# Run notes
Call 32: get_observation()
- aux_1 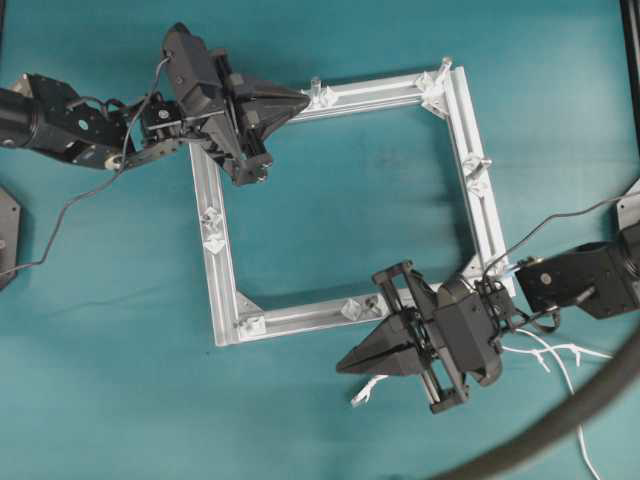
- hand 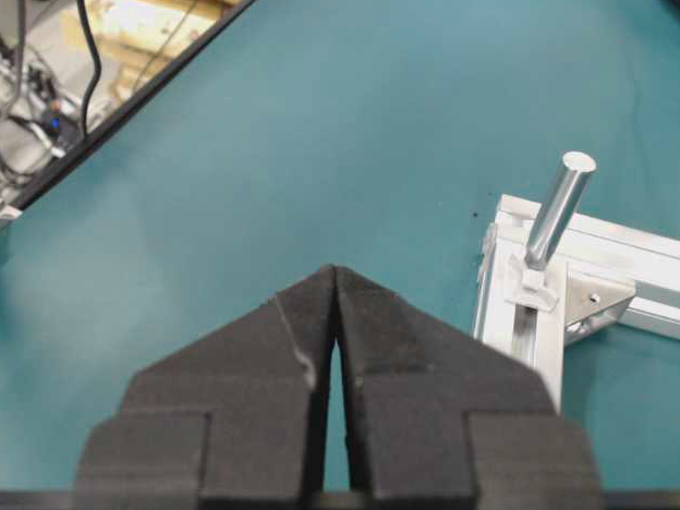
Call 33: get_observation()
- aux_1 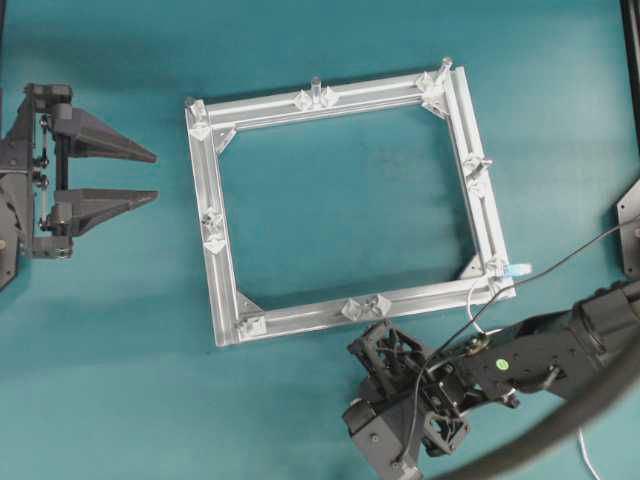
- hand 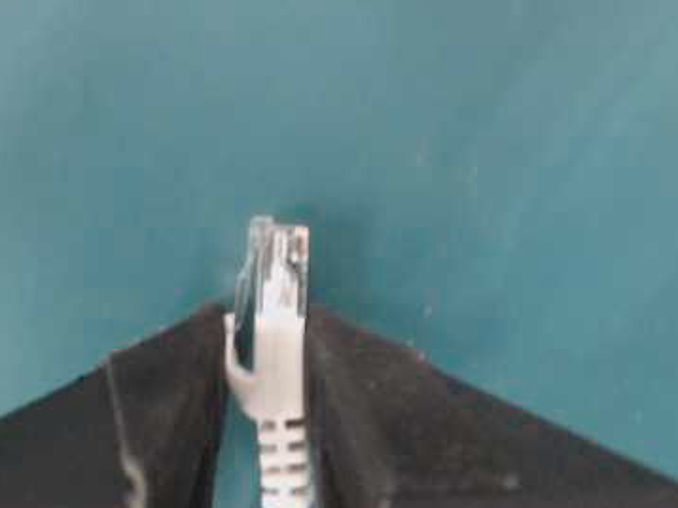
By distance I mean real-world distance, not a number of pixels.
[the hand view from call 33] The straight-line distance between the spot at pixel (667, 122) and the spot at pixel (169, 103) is 7.0cm.
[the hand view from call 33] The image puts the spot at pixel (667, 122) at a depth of 17.7cm.
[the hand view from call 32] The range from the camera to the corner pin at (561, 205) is 24.1cm.
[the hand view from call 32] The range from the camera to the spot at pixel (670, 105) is 42.6cm.
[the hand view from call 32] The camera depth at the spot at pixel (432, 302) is 29.9cm.
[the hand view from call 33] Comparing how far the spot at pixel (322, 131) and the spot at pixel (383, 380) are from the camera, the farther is the spot at pixel (322, 131).
